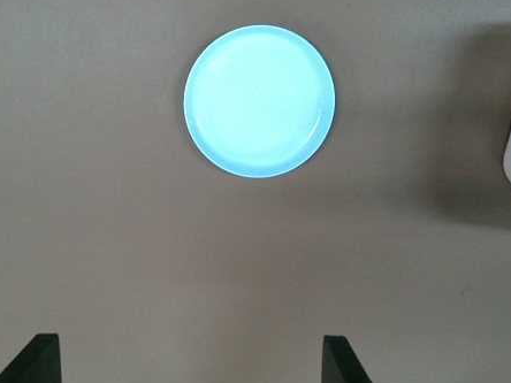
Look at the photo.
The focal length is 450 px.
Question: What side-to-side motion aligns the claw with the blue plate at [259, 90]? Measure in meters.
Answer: Right by 0.060 m.

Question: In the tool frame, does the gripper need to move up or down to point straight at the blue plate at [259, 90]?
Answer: Up.

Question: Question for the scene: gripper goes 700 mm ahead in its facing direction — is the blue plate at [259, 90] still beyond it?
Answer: No.

